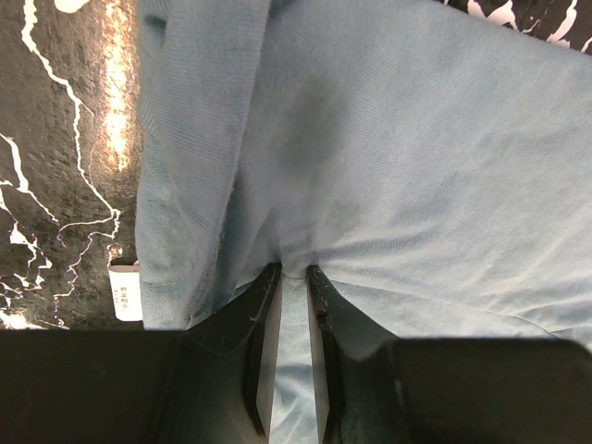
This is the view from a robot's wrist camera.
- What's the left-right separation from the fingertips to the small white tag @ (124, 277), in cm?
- My estimate is 6.6 centimeters left.
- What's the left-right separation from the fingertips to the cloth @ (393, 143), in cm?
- My estimate is 3.2 centimeters right.
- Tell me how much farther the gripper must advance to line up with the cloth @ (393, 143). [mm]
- Roughly 11 millimeters ahead of the tips.
